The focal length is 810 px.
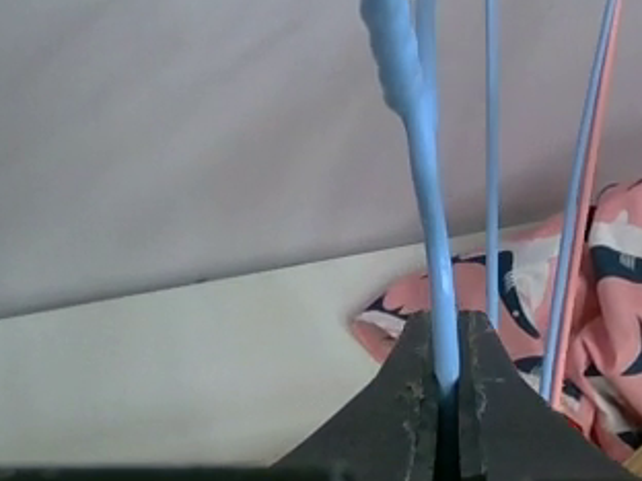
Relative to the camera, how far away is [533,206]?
0.712 metres

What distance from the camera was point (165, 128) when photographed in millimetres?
497

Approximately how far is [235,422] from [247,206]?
15.8 cm

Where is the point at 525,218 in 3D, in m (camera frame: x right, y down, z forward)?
(0.191, -0.021, 0.727)

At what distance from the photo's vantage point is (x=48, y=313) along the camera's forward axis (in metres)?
0.629

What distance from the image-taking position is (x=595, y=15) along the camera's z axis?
503mm

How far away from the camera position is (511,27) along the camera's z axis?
49.1 cm

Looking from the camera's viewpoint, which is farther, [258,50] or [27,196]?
[27,196]

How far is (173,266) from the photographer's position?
636mm

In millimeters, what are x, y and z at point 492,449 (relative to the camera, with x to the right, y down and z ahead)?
(18, 22, 81)

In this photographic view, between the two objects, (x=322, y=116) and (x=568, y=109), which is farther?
(x=568, y=109)

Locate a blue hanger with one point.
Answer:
(396, 87)

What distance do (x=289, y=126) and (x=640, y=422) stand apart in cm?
32.1

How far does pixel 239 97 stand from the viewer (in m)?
0.488

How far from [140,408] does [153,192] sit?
0.529 feet

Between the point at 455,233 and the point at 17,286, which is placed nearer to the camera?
the point at 17,286

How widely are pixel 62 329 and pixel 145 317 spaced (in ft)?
0.188

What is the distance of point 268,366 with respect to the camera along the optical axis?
627 millimetres
